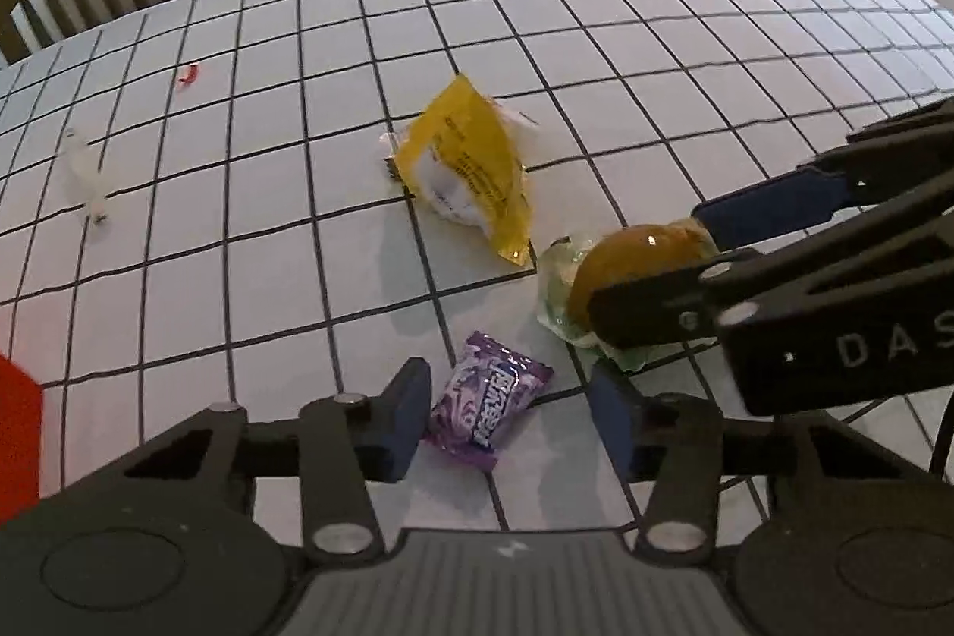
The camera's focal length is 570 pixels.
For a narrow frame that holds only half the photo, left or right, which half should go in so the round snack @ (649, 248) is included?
Right

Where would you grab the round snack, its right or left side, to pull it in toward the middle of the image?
Left

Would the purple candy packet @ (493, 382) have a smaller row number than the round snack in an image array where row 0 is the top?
No

